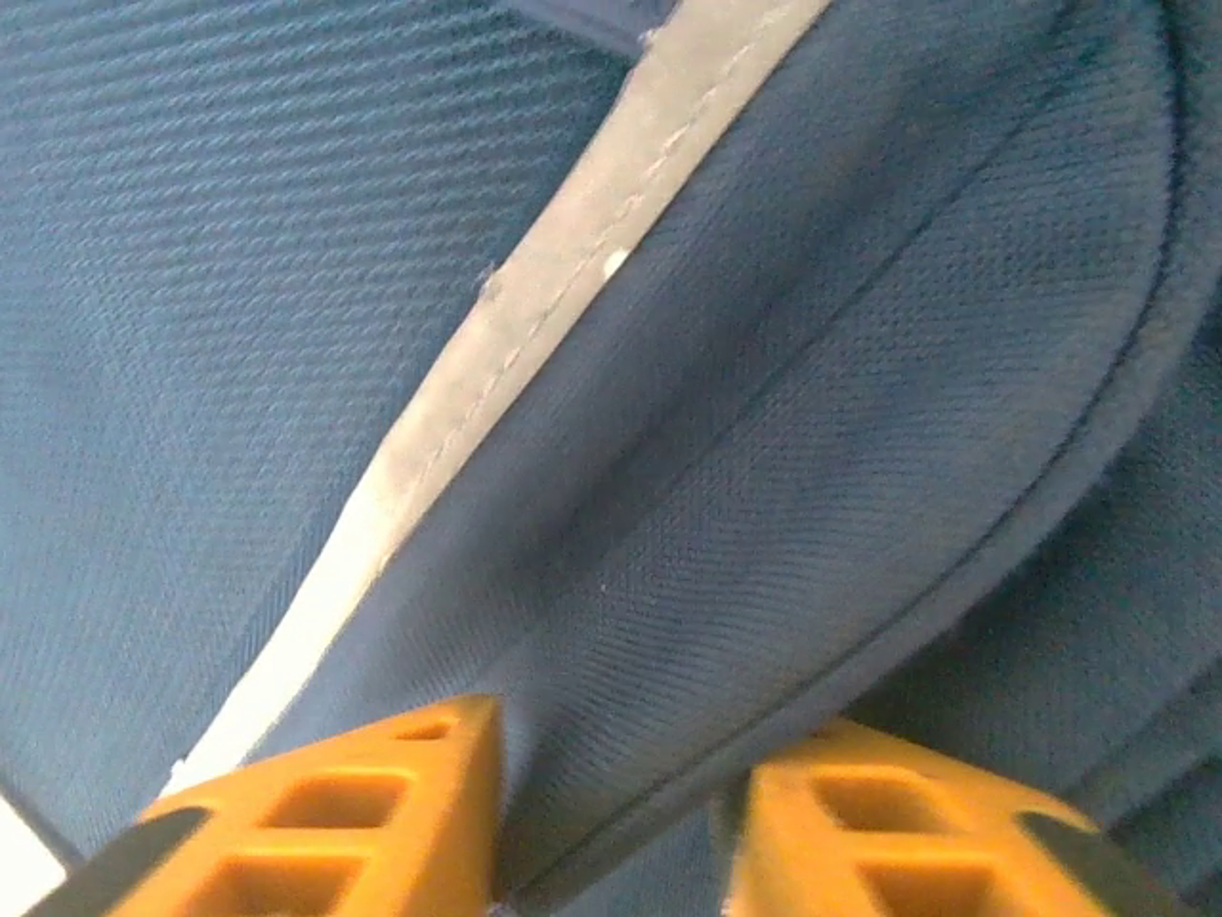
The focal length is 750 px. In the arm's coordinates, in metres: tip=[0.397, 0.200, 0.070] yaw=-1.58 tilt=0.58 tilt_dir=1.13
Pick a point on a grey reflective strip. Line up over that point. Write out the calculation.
Grey reflective strip: at (707, 62)
Going straight down, the gripper lands at: (612, 725)
Offset right in the picture ≈ 0.010 m
Offset up in the picture ≈ 0.075 m
Picture right, in the arm's axes = (cos(yaw), sin(yaw)) = (cos(-1.58), sin(-1.58)) = (-0.009, -1.000)
Picture up, in the arm's axes = (-sin(yaw), cos(yaw)) = (1.000, -0.009)
Move = offset right × picture right + offset up × picture up = 0.010 × (-0.009, -1.000) + 0.075 × (1.000, -0.009) = (0.075, -0.011) m
Target = tip + move = (0.397, 0.200) + (0.075, -0.011) = (0.472, 0.189) m
Distance to move = √(0.075² + (-0.011)²) = 0.076 m
Lined up to begin with (within 0.02 m)? 0.076 ≥ 0.02, so no
